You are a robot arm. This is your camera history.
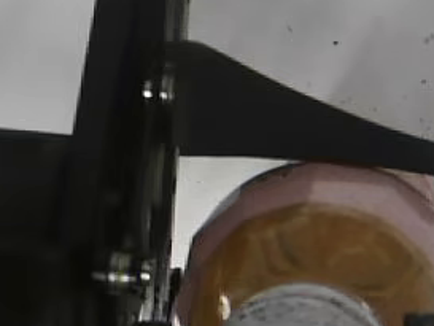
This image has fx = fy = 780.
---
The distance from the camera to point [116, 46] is 17.0 centimeters.
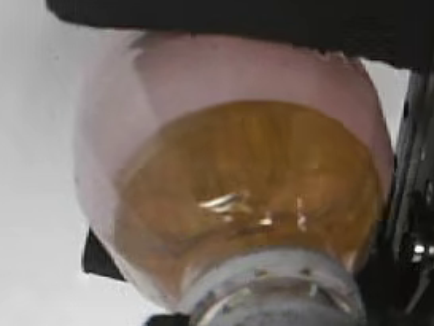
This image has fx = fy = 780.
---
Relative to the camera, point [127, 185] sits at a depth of 13.6 centimeters.
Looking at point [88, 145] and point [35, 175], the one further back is point [35, 175].
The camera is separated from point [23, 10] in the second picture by 30.2 centimeters.
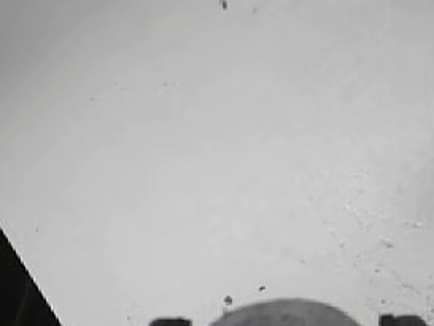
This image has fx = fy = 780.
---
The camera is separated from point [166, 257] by 26.2 centimeters.
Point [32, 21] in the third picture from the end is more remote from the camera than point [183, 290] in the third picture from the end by 17.7 centimeters.
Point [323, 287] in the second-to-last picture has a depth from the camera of 11.2 centimeters.
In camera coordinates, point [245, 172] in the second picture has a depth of 12.8 centimeters.
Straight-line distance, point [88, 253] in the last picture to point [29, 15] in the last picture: 8.2 centimeters.
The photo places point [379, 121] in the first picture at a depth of 31.4 centimeters.
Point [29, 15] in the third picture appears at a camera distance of 27.2 centimeters.
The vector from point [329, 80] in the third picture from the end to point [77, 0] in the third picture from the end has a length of 10.9 centimeters.
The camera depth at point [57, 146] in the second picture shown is 33.4 centimeters.
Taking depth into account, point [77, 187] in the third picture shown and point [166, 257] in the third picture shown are 4.0 centimeters apart.
